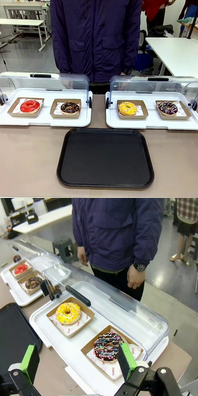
In the actual world, the black tray at (4,338) is how far from the small red donut at (20,269)? Answer in centimetres.
46.1cm
between the point at (100,389) and the small red donut at (20,269) which is further from camera
the small red donut at (20,269)
the camera and the black tray at (4,338) less than 22cm apart? (Y/N)
N
Of the point at (196,261) and the point at (23,313), which one is farther from the camera?
the point at (196,261)
Depth comparison between the point at (114,256) and the point at (126,329): which is farther?
the point at (114,256)
